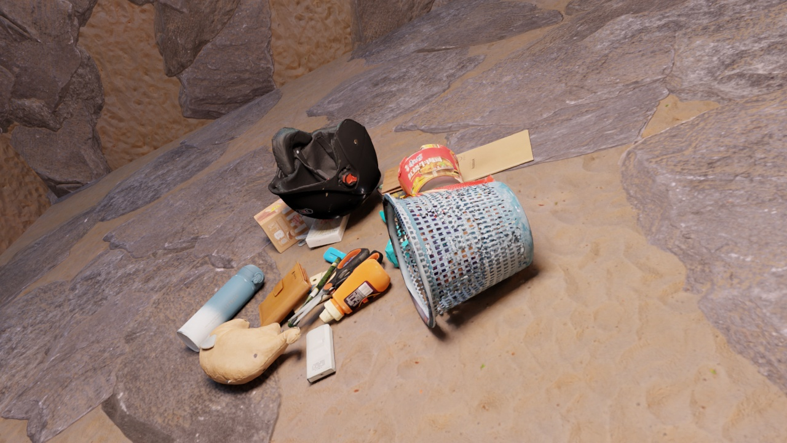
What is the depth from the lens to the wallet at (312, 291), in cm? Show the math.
Opposite edges: (333, 265), (295, 311)
Real size parallel to the image plane: about 12.3 cm
Size in the image = sqrt((333 - 295)^2 + (311 - 265)^2) = 60 px
Focal length: about 560 px
Distance from the camera = focal length * real size / size in the image = 560 * 12.3 / 60 = 114.8 cm
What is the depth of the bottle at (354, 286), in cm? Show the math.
Opposite edges: (319, 317), (384, 270)
Real size parallel to the image plane: about 15.1 cm
Size in the image = sqrt((384 - 319)^2 + (317 - 270)^2) = 80 px
Distance from the camera = focal length * real size / size in the image = 560 * 15.1 / 80 = 105.7 cm
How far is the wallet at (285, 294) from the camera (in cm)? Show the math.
Opposite edges: (306, 272), (260, 324)
Real size parallel to the image plane: about 14.3 cm
Size in the image = sqrt((306 - 260)^2 + (324 - 272)^2) = 69 px
Distance from the camera = focal length * real size / size in the image = 560 * 14.3 / 69 = 116.1 cm
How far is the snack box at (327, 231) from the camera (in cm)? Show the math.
Opposite edges: (308, 247), (349, 214)
Real size parallel to the image plane: about 12.6 cm
Size in the image = sqrt((349 - 308)^2 + (247 - 214)^2) = 53 px
Distance from the camera = focal length * real size / size in the image = 560 * 12.6 / 53 = 133.1 cm
